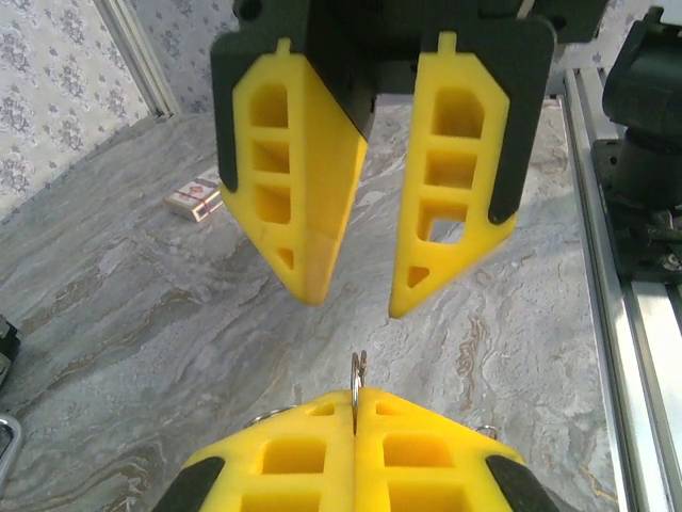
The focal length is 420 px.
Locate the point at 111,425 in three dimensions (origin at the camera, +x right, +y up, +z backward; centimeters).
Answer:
(-17.4, -12.5, -30.7)

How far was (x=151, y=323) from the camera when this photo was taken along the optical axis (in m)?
0.377

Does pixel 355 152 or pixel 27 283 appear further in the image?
pixel 27 283

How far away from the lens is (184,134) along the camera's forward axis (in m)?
0.674

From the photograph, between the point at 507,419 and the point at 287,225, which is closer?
the point at 287,225

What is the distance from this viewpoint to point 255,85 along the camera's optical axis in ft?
0.329

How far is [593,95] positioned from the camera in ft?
1.756

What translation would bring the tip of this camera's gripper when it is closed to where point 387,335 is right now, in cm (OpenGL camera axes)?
(3.0, -2.6, -23.0)

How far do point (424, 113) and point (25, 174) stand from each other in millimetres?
723

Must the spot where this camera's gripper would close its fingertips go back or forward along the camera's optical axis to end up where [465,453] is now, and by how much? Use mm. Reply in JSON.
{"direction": "back", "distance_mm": 29}

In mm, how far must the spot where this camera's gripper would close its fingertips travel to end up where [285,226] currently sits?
48

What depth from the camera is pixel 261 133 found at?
0.337 ft

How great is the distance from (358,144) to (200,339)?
0.271 m

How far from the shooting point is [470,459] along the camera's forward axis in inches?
2.46

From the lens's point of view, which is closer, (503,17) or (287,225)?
(503,17)

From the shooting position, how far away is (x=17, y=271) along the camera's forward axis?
18.82 inches

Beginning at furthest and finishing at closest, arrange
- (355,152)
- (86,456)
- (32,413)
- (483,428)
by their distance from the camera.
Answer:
1. (32,413)
2. (86,456)
3. (483,428)
4. (355,152)

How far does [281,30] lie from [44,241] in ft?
1.816

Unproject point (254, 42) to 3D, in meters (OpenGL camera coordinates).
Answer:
(-0.022, 0.051, -0.099)

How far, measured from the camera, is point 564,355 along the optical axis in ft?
0.932

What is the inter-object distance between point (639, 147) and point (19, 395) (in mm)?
546

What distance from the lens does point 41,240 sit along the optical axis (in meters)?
0.518

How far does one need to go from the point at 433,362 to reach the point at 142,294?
0.941 ft

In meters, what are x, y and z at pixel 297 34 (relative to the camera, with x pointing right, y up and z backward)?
(-0.011, 0.051, -0.096)

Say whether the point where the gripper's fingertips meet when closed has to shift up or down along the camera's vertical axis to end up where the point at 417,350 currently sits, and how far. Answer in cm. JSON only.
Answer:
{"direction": "down", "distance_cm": 3.4}

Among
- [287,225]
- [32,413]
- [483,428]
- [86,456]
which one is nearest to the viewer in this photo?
[287,225]
